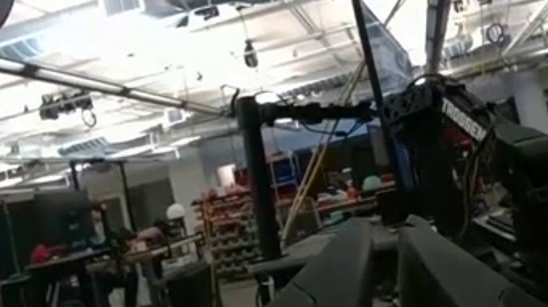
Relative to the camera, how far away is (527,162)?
0.554m

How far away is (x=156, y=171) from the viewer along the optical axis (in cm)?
537.2

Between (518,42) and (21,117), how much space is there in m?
4.860

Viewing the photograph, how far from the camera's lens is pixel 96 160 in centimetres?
532.7

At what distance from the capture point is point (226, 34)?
496.8 centimetres

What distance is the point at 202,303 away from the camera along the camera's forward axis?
4201mm

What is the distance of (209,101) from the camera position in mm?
5472

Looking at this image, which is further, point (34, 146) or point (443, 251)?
point (34, 146)

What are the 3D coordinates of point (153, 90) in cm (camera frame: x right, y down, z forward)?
(-119.1, -63.6, 536.2)

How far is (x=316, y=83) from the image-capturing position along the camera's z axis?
5271 mm

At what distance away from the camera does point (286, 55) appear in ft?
17.070

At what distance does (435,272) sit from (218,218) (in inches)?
197.36

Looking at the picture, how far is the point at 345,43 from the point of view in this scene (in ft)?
16.955

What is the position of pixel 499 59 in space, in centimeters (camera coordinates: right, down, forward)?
(221.0, -92.3, 486.1)

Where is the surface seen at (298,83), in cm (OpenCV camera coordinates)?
(26.5, -71.3, 530.6)

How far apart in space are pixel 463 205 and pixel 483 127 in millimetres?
121

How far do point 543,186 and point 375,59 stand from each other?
593 millimetres

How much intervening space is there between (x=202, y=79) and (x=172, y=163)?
2.972 feet

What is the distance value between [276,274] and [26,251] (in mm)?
3619
